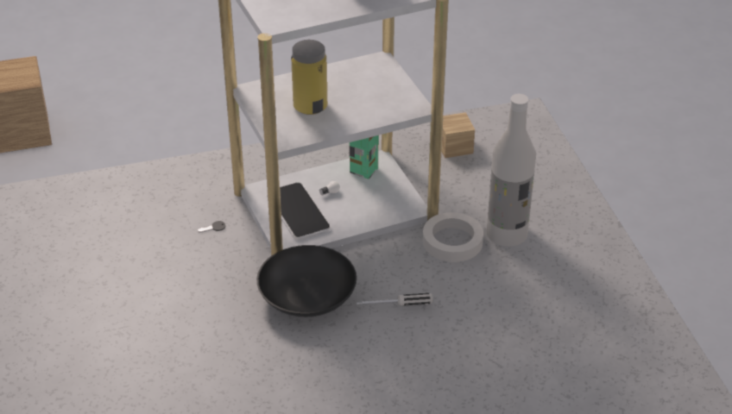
Query: How far does the spot at [387, 197] lie from the point of view of this shot? [feet] Format: JSON
Result: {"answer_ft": 8}
Query: How far does the camera sit from the bulb at [330, 188]? [feet] Format: JSON
Result: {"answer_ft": 8}
Query: What's the distance from my viewpoint to the phone at [301, 212]? [feet] Format: JSON
Result: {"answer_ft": 8}
Query: Between the cube at [457, 135] and the bulb at [330, 188], what's the distance? [feet] Format: JSON
Result: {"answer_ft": 1}
Query: i need the depth for the cube at [457, 135]
[feet] Format: JSON
Result: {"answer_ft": 8}
Query: From this vantage point, how far off is the bottle at [512, 179]? [feet] Format: JSON
Result: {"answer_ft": 8}
